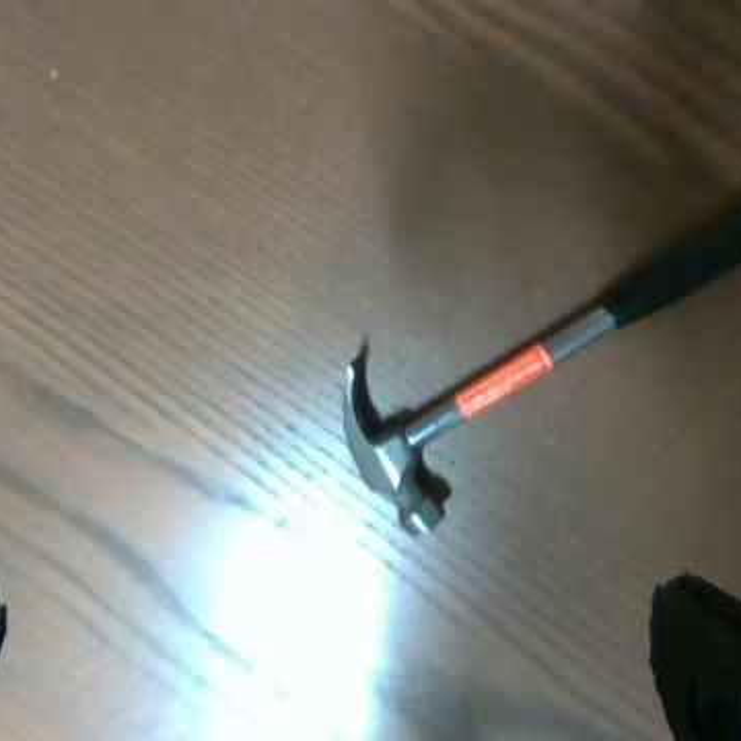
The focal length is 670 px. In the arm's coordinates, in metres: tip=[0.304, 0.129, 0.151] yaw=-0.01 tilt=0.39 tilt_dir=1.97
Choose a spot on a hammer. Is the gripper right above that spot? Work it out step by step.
Hammer: at (385, 441)
Where the gripper would land: (392, 423)
Offset right in the image ≈ -0.002 m
Offset up in the image ≈ -0.006 m
Image right, in the arm's axes = (cos(yaw), sin(yaw)) = (cos(-0.01), sin(-0.01)) = (1.000, -0.010)
Image up, in the arm's axes = (-sin(yaw), cos(yaw)) = (0.010, 1.000)
Move = offset right × image right + offset up × image up = -0.002 × (1.000, -0.010) + (-0.006) × (0.010, 1.000) = (-0.002, -0.006) m
New position = tip + move = (0.304, 0.129) + (-0.002, -0.006) = (0.302, 0.123) m
Length of the move = √((-0.002)² + (-0.006)²) = 0.006 m
Lined up (within 0.02 m)? 0.006 < 0.02, so yes
